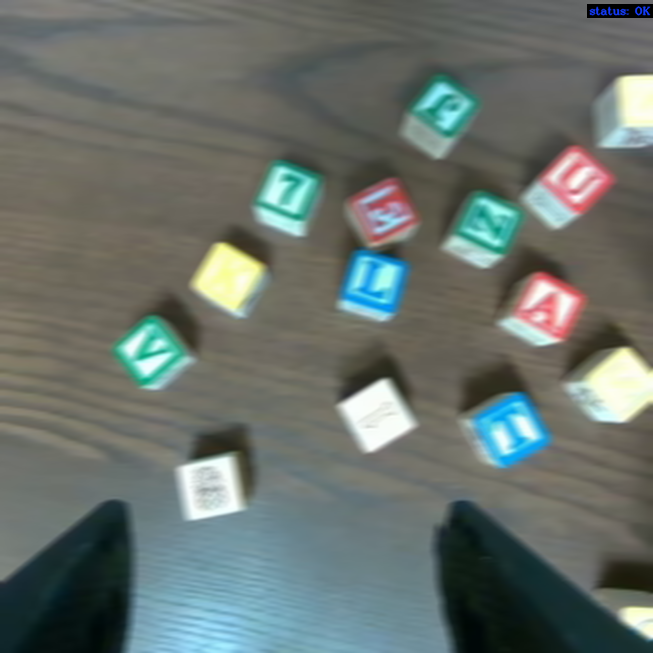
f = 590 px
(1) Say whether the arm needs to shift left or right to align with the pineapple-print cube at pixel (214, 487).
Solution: left
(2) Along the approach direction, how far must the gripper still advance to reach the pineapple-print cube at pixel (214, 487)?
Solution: approx. 17.3 cm
